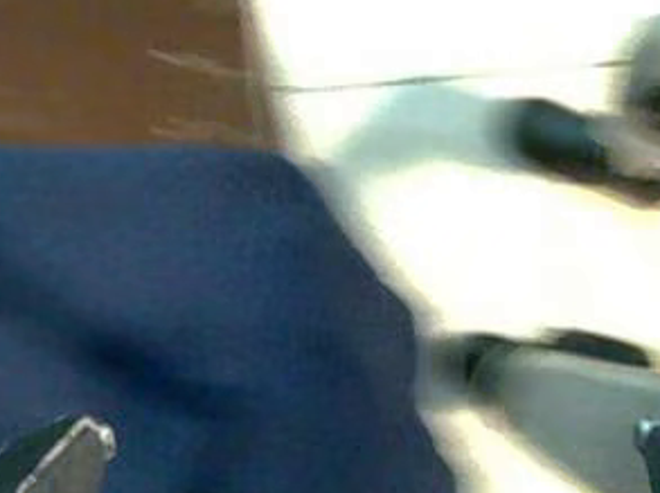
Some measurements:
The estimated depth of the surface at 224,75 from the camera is 22.7 centimetres.
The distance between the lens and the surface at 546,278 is 79.2 centimetres.
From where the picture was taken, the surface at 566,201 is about 79.8 centimetres away.
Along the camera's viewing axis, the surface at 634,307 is 78.6 centimetres out.
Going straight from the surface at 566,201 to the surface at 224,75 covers 61.5 centimetres.
